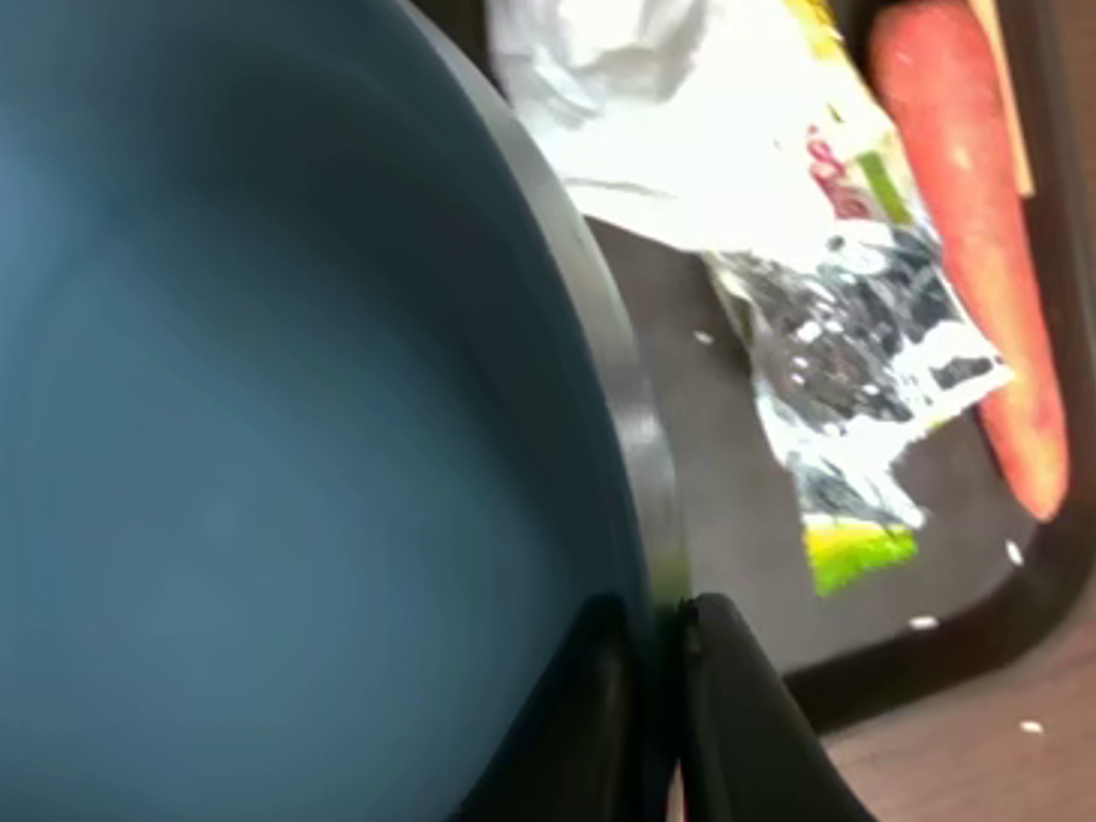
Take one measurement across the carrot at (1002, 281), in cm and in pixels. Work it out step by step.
Physical size ≈ 13.0 cm
Endpoints: (912, 0), (1066, 482)
Apparent size = √((1066 − 912)² + (482 − 0)²) = 506 px
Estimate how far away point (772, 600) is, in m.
0.249
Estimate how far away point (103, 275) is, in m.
0.137
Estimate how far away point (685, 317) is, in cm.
23.7
